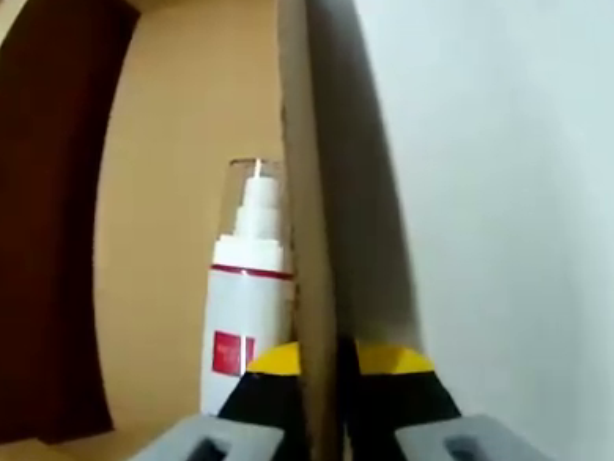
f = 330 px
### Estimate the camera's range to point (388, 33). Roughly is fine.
about 16 cm

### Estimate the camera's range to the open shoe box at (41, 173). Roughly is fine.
about 14 cm

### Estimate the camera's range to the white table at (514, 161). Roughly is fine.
about 13 cm

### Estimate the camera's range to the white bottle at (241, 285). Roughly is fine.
about 11 cm

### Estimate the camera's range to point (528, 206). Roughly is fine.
about 13 cm

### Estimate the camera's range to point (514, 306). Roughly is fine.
about 12 cm

